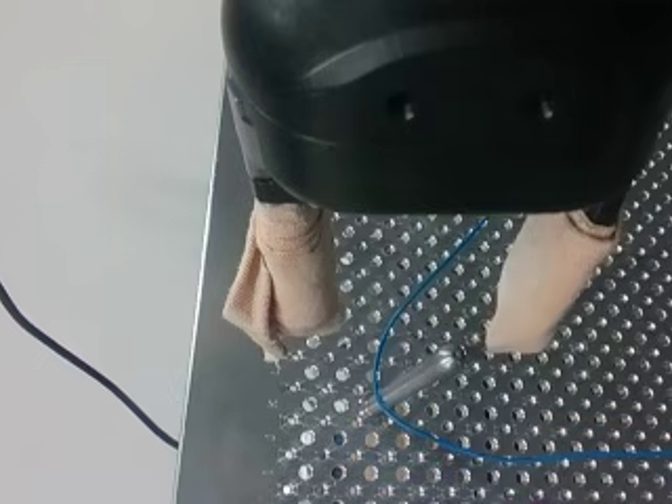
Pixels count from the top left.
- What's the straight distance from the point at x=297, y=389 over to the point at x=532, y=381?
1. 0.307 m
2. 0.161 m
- 2
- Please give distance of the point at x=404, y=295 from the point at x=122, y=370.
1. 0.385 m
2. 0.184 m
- 2
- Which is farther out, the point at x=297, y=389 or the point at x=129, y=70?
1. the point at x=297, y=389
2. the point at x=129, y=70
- 2
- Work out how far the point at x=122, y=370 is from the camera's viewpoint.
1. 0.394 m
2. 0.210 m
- 1
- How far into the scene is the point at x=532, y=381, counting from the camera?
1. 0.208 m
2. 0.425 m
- 2
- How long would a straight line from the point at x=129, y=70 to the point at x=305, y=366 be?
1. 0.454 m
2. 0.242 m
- 2
